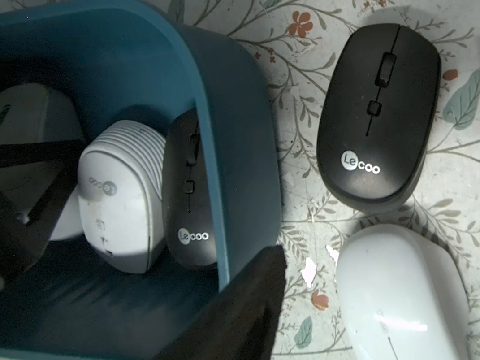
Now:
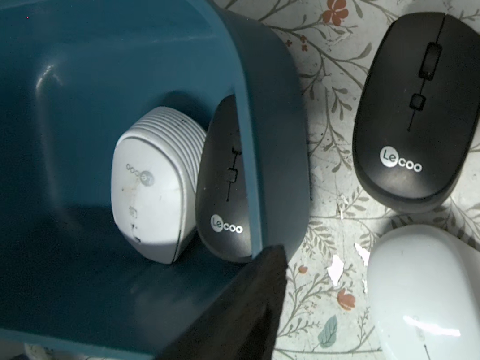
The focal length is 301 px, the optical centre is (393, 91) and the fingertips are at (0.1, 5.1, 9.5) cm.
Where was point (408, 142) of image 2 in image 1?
[367, 146]
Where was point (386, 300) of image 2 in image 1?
[354, 298]
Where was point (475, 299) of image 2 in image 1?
[435, 292]
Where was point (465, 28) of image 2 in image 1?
[418, 38]
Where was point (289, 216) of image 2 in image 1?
[258, 221]
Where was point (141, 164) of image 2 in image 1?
[103, 175]
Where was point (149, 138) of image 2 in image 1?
[109, 150]
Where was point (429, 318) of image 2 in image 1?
[394, 313]
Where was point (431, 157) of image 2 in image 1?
[389, 159]
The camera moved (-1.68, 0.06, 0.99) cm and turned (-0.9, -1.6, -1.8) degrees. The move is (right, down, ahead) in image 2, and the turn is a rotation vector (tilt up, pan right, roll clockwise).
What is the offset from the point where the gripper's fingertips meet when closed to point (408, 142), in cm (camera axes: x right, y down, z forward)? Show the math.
Same point in image 1: (367, 146)
Lens distortion: small
Without the rotation = (367, 146) rotated by (0.9, 1.6, 1.8) degrees = (374, 140)
Parallax in x = 374 − 408 = -34 px
Pixels from centre = 374 − 393 = -19 px
Depth = (focal length × move right − pixels from centre × move ahead) ÷ parallax = (301 × (-1.68) − (-19) × 0.99) ÷ (-34) = (-505.68 − (-18.81)) ÷ (-34) = -486.87 ÷ (-34) = 14.3 cm
Right of the camera = (x − centre x) × depth ÷ focal length = (408 − 393) × 14.3 ÷ 301 = 0.7 cm
Down from the camera = (y − centre y) × depth ÷ focal length = (142 − 91) × 14.3 ÷ 301 = 2.4 cm
From the fingertips = (right, down, depth) − fingertips = (0.7, 2.4, 14.3) − (0.1, 5.1, 9.5) = (0.6, -2.7, 4.8) cm
Would closing now pinch that exact spot? no
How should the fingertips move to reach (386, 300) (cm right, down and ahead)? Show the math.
Same point in image 1: (354, 298)
Lens distortion: small
Without the rotation = (354, 298) rotated by (0.9, 1.6, 1.8) degrees = (357, 289)
Parallax in x = 357 − 386 = -29 px
Pixels from centre = 357 − 393 = -36 px
Depth = (focal length × move right − pixels from centre × move ahead) ÷ parallax = (301 × (-1.68) − (-36) × 0.99) ÷ (-29) = (-505.68 − (-35.64)) ÷ (-29) = -470.04 ÷ (-29) = 16.2 cm
Right of the camera ≈ -0.4 cm
Down from the camera ≈ 10.5 cm
From the fingertips = (right, down, depth) − fingertips = (-0.4, 10.5, 16.2) − (0.1, 5.1, 9.5) = (-0.5, 5.4, 6.7) cm
Would closing now pinch that exact spot? no
